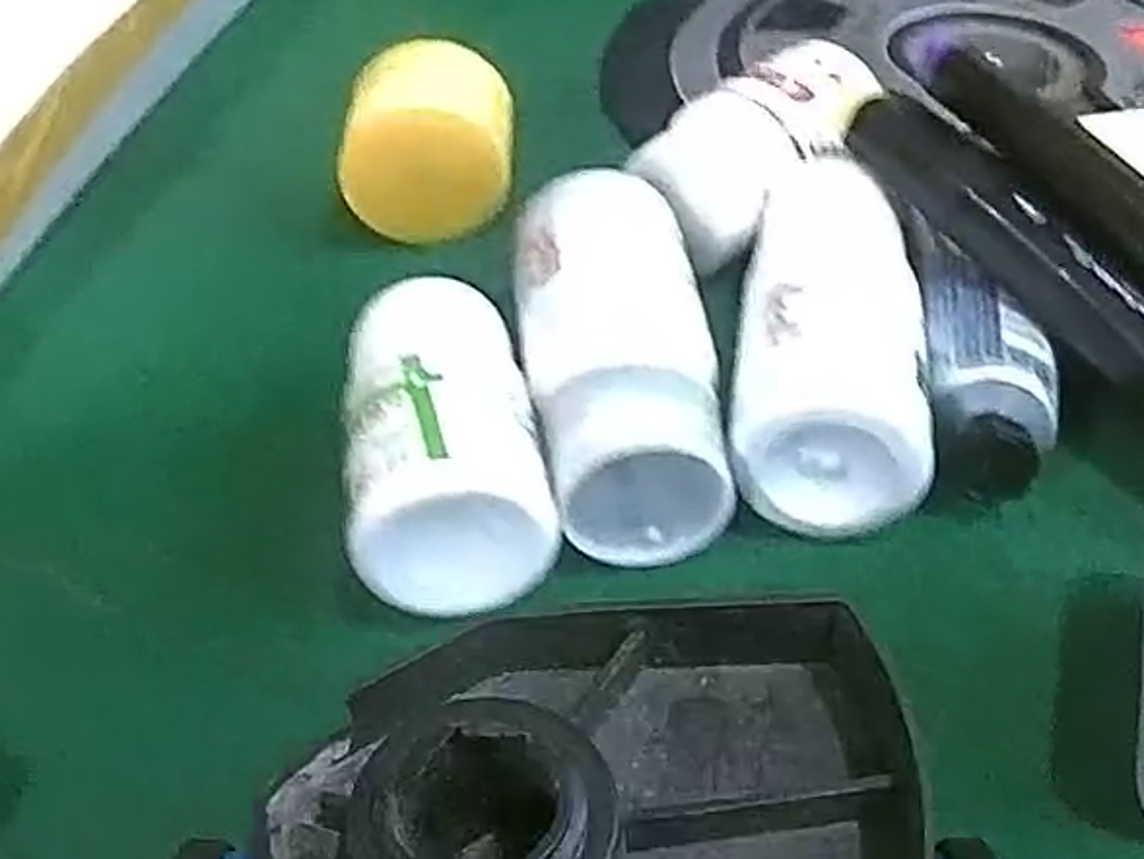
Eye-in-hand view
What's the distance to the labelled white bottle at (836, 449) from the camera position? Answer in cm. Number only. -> 19.4
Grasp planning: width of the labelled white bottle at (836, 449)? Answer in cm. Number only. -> 3.2
